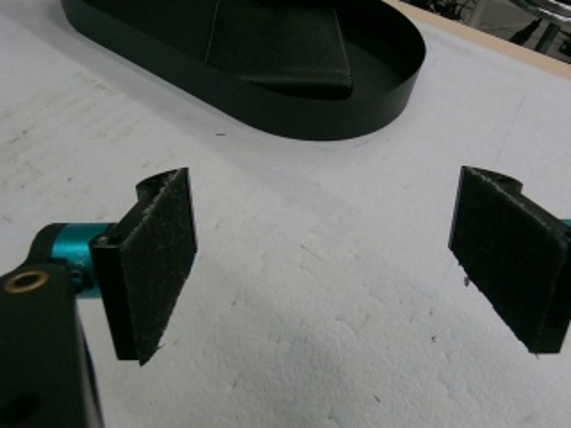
> For this photo, is the spot at pixel column 148, row 330 or the spot at pixel column 272, row 198 closer to the camera?
The spot at pixel column 148, row 330 is the nearer one.
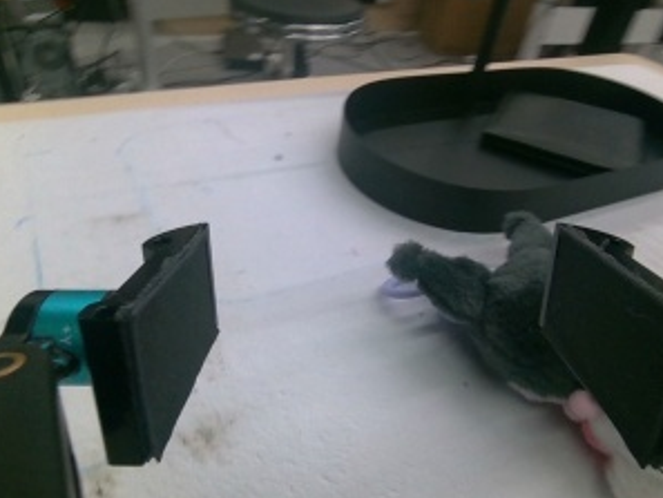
> For this photo, is the spot at pixel column 429, row 30 or the spot at pixel column 277, row 159 closer to the camera?
The spot at pixel column 277, row 159 is the nearer one.
